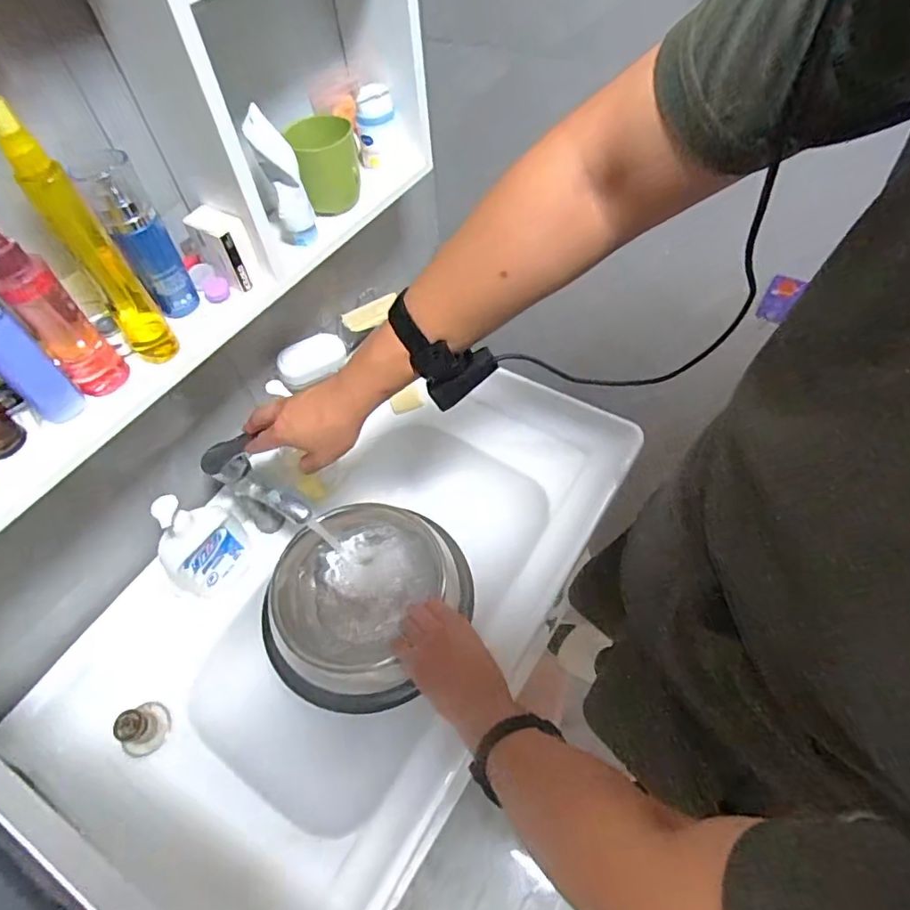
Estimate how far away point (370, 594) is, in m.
0.662
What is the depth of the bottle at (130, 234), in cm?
49.0
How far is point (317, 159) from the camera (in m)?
0.560
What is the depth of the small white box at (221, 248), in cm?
53.8
